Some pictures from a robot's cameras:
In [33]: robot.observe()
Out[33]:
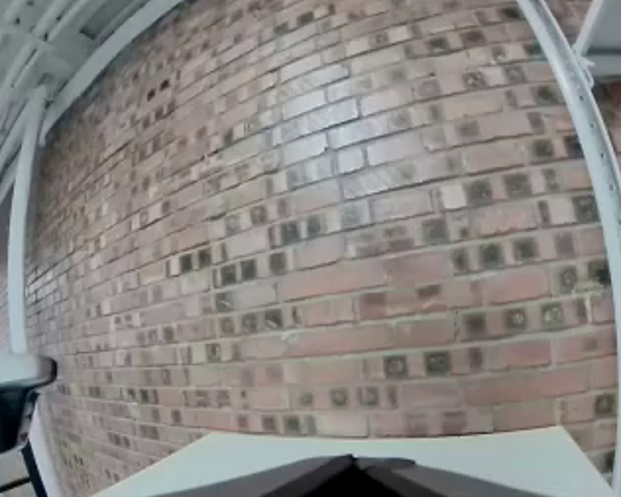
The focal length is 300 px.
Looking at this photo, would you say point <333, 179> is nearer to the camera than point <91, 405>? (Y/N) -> Y
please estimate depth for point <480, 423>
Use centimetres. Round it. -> 42 cm
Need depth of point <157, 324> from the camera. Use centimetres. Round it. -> 82 cm
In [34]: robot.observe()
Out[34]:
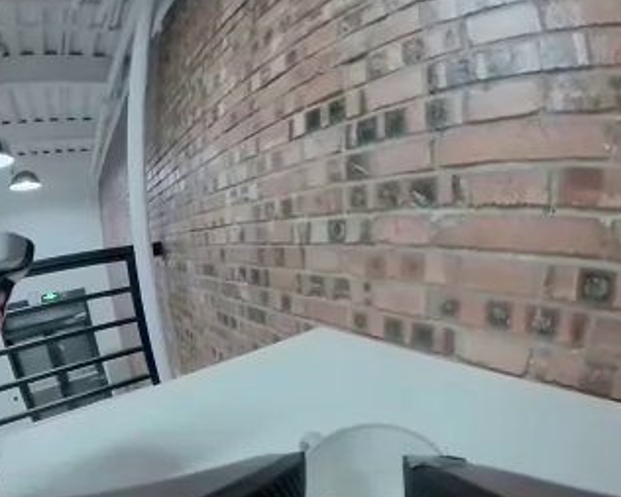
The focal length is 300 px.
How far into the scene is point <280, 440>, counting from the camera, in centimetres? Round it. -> 28 cm
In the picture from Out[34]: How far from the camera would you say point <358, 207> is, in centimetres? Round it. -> 56 cm
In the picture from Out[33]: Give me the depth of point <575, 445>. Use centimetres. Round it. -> 29 cm
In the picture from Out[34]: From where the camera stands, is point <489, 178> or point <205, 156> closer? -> Point <489, 178>
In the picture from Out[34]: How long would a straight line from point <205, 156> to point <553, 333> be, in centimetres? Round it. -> 117 cm
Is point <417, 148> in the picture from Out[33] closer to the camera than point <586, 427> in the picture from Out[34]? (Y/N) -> N
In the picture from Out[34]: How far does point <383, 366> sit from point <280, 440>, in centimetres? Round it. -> 22 cm
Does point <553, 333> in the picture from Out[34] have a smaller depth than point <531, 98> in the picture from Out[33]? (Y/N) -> Y
